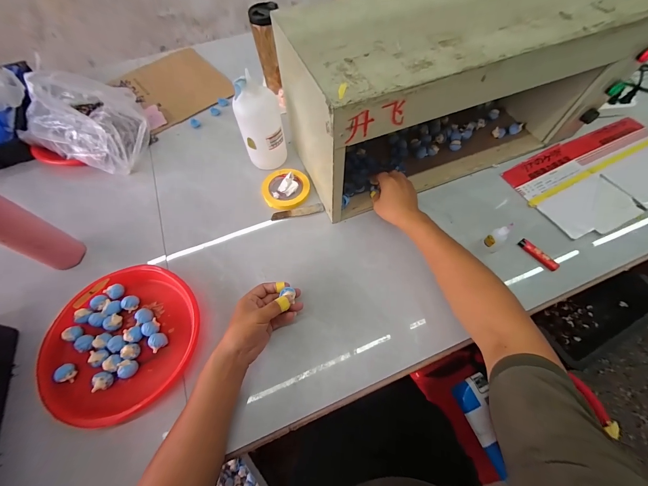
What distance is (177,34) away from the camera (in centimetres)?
169.8

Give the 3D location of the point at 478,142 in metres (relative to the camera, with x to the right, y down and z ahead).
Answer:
(0.378, -0.245, 0.669)

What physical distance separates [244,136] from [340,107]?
1.003 ft

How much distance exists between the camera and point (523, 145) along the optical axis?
0.674 metres

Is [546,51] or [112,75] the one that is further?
[112,75]

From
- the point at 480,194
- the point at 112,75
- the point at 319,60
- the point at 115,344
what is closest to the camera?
the point at 319,60

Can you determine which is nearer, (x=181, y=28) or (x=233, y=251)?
(x=233, y=251)

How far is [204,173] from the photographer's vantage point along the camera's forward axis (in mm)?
677

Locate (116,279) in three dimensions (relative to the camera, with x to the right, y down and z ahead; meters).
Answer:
(-0.389, 0.068, 0.512)

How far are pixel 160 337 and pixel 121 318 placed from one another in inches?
3.42

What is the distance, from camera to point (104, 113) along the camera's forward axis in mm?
653

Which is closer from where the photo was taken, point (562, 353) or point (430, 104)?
point (430, 104)

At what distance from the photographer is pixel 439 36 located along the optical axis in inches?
16.59

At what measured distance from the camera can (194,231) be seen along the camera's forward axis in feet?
1.973

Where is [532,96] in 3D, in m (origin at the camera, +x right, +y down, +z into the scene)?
(0.492, -0.345, 0.643)

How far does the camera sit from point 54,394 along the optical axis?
433 mm

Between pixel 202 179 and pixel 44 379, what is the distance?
466 mm

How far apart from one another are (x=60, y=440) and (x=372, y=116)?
67.4 centimetres

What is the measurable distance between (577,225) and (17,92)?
135.9 cm

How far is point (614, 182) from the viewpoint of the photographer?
24.03 inches

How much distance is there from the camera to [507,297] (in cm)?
39.3

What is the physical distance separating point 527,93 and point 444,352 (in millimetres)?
645

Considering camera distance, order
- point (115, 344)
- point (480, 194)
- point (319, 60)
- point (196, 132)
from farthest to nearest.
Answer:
point (196, 132) > point (480, 194) > point (115, 344) > point (319, 60)
